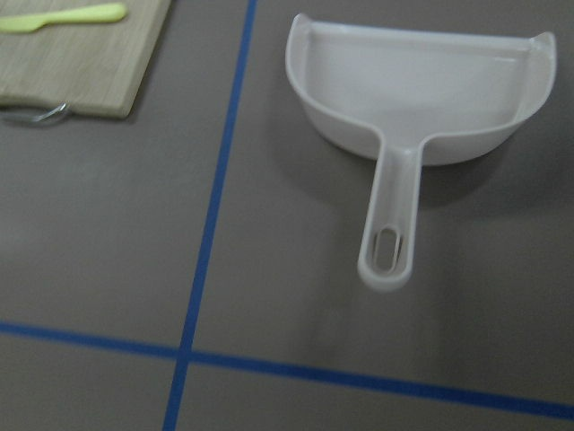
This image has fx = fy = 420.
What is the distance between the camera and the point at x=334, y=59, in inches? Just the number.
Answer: 16.4
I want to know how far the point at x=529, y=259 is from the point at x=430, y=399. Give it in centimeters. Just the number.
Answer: 13.4
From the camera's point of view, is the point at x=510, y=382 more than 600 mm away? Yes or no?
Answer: No
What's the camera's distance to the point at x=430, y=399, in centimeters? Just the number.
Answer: 30.2
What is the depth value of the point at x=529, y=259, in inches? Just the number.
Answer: 12.9
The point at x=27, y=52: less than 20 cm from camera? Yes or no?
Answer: No
